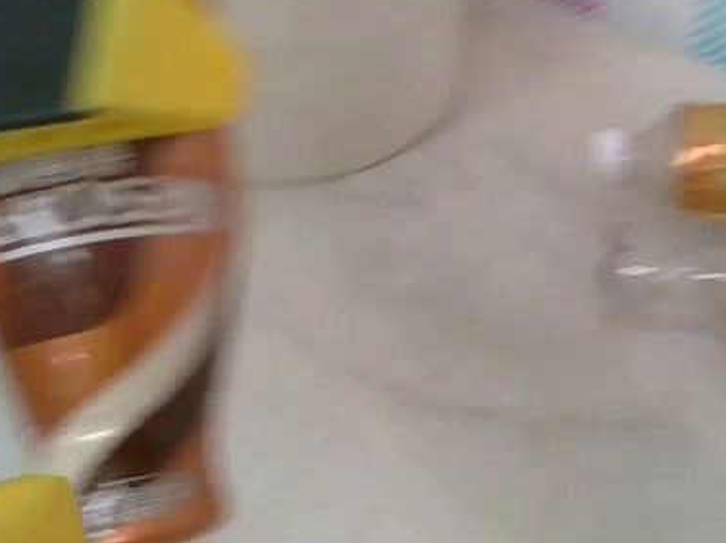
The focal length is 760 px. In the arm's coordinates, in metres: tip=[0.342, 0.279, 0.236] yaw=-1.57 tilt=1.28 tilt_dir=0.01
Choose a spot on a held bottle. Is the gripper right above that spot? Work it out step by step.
Held bottle: at (106, 337)
Going straight down, the gripper lands: below the picture
Offset right in the picture ≈ -0.069 m
Offset up in the picture ≈ 0.049 m
Picture right, in the arm's axes = (cos(yaw), sin(yaw)) = (cos(-1.57), sin(-1.57)) = (0.001, -1.000)
Picture up, in the arm's axes = (-sin(yaw), cos(yaw)) = (1.000, 0.001)
Move = offset right × picture right + offset up × picture up = -0.069 × (0.001, -1.000) + 0.049 × (1.000, 0.001) = (0.049, 0.069) m
New position = tip + move = (0.342, 0.279) + (0.049, 0.069) = (0.391, 0.348) m
Length of the move = √(0.049² + 0.069²) = 0.085 m
Lined up (within 0.02 m)? 0.085 ≥ 0.02, so no
